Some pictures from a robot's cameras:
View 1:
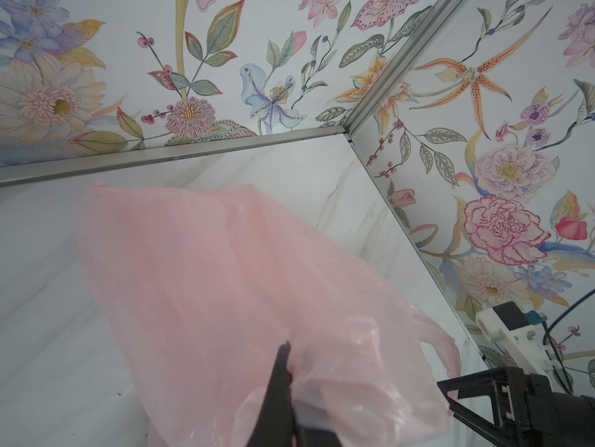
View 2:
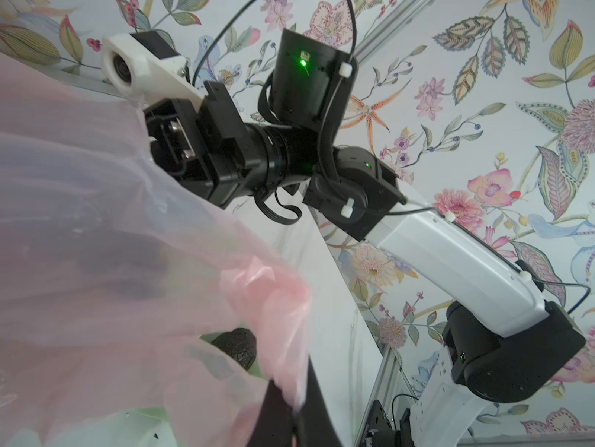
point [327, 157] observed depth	21.4 cm
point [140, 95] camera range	19.6 cm
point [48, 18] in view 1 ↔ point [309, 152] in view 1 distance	45.8 cm
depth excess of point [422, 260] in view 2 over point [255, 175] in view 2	6.8 cm
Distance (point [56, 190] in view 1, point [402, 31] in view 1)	68.2 cm
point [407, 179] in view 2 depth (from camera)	70.8 cm
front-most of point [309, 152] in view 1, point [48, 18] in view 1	point [48, 18] in view 1
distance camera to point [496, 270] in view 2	24.2 cm
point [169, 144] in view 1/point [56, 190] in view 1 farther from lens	point [169, 144] in view 1
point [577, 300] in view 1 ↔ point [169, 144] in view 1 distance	83.0 cm
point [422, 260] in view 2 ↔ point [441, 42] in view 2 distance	64.5 cm
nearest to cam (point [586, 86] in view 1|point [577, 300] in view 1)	point [586, 86] in view 1
